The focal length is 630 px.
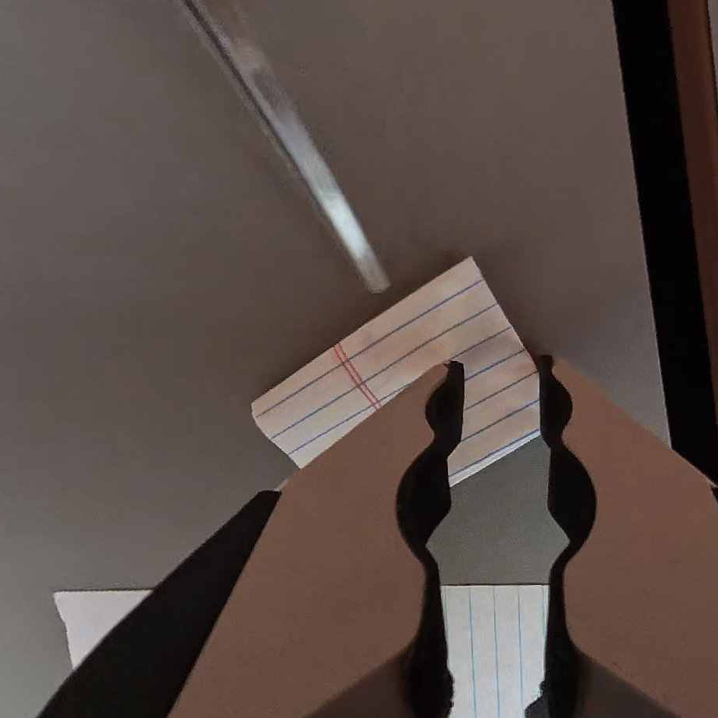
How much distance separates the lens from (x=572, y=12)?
14.3 centimetres

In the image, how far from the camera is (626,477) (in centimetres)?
8.9

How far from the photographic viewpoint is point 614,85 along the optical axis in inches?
5.56

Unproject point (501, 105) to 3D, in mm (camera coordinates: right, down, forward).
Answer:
(35, -58, 149)

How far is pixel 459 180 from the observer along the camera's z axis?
15.2cm

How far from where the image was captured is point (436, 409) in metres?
0.117

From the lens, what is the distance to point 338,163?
160 millimetres

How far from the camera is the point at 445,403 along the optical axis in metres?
0.121

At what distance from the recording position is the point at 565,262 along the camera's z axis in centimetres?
14.6

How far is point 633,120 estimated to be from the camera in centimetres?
14.1
